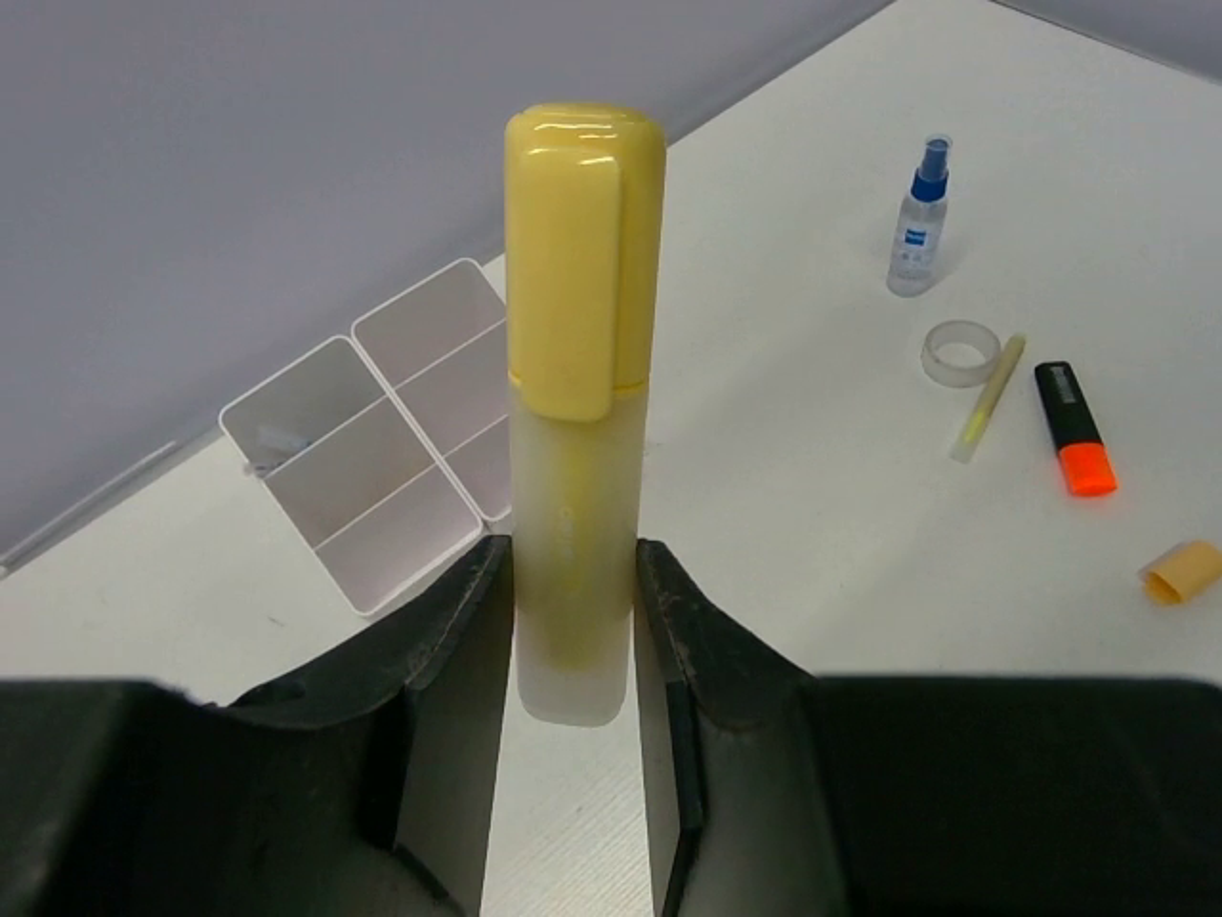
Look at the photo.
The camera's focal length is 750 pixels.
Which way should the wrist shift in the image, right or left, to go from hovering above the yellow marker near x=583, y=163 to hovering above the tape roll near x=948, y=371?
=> right
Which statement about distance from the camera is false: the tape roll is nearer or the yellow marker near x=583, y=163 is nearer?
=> the tape roll is nearer
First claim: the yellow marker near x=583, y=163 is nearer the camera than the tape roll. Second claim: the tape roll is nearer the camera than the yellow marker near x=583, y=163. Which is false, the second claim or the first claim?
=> the second claim
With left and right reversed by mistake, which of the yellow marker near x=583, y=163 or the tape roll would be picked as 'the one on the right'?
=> the yellow marker
